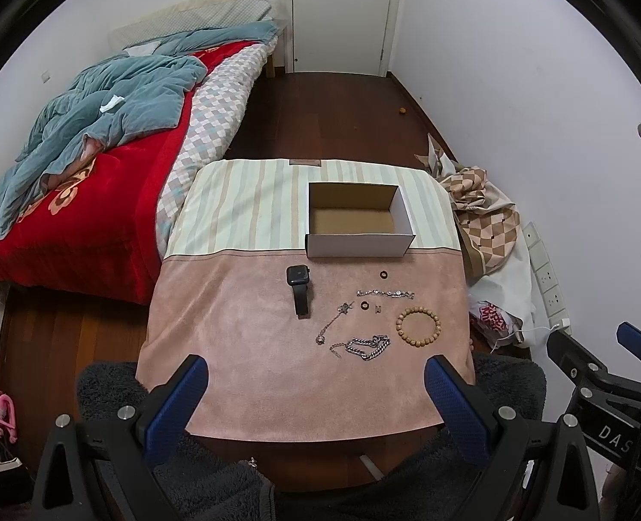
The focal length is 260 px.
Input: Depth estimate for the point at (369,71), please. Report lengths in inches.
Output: 77.5in or so.
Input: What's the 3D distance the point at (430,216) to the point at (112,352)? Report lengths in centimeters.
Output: It's about 114.1cm.
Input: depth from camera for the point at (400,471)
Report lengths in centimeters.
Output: Roughly 27.7cm from the viewpoint.
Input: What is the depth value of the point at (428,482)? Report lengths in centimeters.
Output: I'd say 22.8cm.
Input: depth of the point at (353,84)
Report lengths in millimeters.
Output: Somewhere near 1846mm.
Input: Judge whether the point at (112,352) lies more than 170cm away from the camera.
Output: No.
